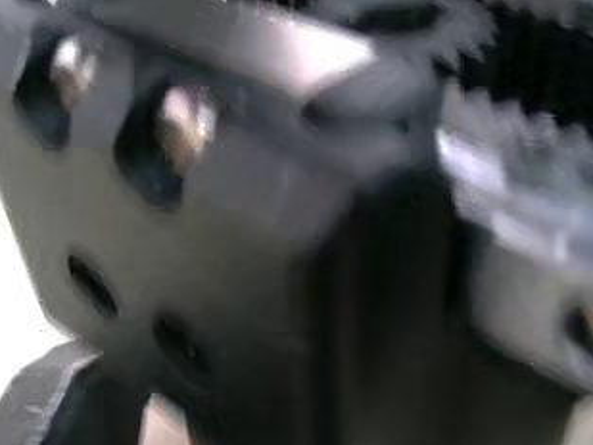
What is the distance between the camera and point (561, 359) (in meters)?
0.049

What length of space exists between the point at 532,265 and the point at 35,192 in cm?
3.8

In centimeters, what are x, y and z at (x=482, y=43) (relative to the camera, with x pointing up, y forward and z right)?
(1.4, 6.0, 1.5)

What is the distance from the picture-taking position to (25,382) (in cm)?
7.7

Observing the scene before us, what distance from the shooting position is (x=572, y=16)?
0.063 meters

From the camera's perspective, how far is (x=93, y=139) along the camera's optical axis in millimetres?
53

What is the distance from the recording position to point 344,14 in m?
0.063

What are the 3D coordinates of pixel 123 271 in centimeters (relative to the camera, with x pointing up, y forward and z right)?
(-0.4, 5.8, -1.3)

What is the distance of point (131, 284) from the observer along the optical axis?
0.189 feet

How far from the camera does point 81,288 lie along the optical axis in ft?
0.203

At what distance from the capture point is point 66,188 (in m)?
0.058

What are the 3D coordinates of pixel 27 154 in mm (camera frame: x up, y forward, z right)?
(5, 58, -20)

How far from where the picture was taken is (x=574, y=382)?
0.163 feet
